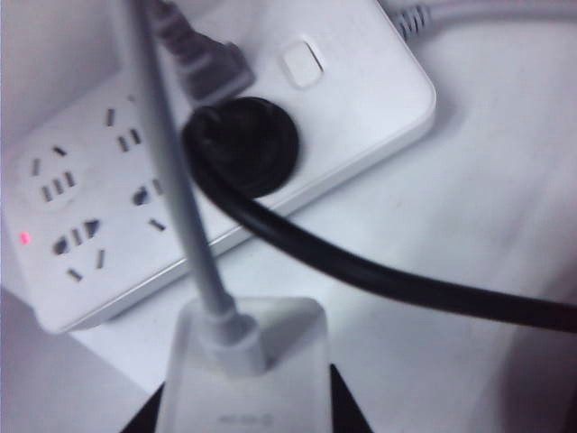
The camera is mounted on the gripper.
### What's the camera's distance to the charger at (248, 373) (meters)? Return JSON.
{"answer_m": 0.080}

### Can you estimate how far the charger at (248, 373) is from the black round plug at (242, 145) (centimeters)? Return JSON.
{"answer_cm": 8.6}

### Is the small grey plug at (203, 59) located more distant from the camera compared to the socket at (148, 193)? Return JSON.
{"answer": false}

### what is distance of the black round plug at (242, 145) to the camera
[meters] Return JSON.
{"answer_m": 0.144}

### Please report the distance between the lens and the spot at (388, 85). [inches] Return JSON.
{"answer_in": 6.2}

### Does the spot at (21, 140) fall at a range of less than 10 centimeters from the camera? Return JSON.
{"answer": false}

